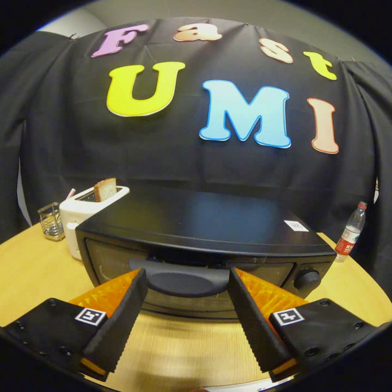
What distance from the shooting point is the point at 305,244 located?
17.7cm

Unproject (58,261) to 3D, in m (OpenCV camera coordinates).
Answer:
(-0.323, 0.173, 0.299)

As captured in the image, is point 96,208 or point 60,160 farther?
point 60,160

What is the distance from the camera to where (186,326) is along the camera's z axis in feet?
0.69

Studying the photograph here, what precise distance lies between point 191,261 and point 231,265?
0.04 meters

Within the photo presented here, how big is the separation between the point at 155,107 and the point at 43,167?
602 millimetres

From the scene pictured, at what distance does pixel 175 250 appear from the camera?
0.16 metres

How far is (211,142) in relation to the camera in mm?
632

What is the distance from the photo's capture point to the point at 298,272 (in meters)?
0.16

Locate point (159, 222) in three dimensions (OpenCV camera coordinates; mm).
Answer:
(-43, 36, 204)

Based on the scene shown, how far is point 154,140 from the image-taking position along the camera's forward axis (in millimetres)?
627

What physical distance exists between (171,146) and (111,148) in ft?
0.79

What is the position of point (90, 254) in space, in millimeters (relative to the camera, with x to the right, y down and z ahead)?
(-125, 78, 173)

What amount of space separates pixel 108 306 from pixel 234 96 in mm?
767

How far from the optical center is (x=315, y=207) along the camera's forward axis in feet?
2.26

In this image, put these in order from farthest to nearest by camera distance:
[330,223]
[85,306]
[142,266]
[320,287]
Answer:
[330,223] → [320,287] → [142,266] → [85,306]

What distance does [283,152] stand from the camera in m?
0.64

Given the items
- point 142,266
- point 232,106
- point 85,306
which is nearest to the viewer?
point 85,306

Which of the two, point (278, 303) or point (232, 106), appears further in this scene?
point (232, 106)

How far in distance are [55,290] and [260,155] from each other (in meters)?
0.78

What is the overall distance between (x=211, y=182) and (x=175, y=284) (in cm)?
55.9

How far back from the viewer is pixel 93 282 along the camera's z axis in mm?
190

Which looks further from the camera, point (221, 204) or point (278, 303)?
point (221, 204)
